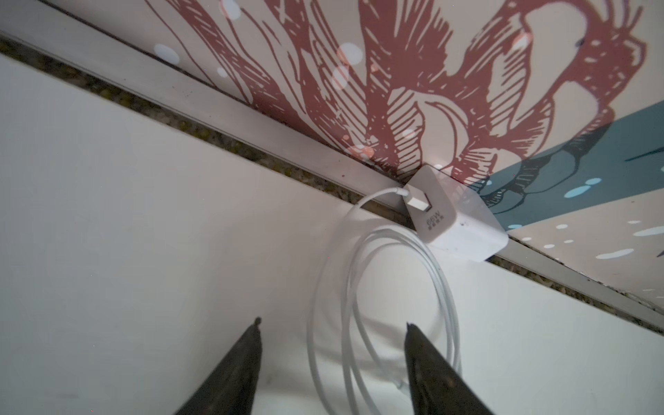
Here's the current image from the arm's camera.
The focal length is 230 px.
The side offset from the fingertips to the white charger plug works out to 0.073 meters right.
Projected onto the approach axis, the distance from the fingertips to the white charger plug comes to 0.051 meters.
